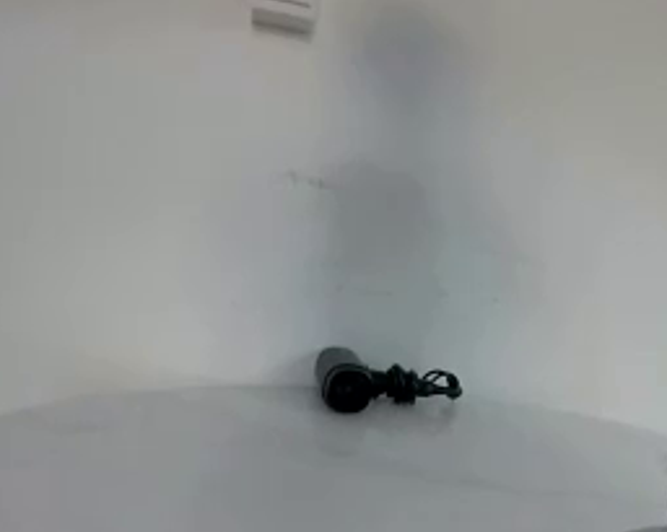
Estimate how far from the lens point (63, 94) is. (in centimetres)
49.8
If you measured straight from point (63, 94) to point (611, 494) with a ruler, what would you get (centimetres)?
87.0
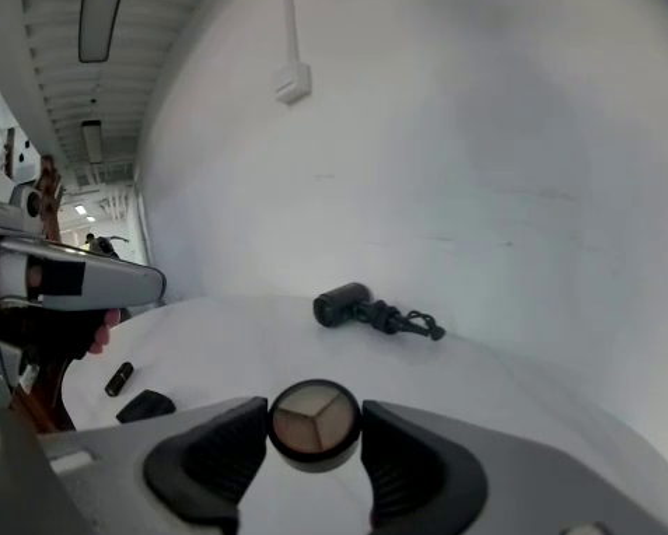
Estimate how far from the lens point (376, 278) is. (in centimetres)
46.2
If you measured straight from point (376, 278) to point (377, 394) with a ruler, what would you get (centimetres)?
26.0
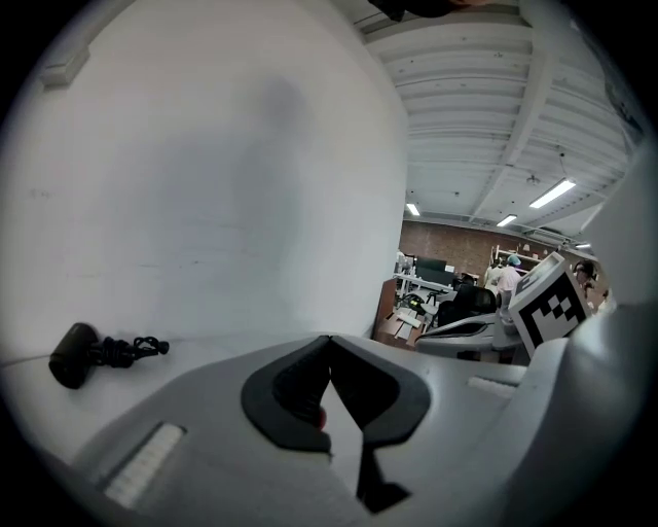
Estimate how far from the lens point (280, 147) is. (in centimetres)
37.1
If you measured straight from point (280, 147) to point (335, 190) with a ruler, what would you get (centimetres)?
27.7
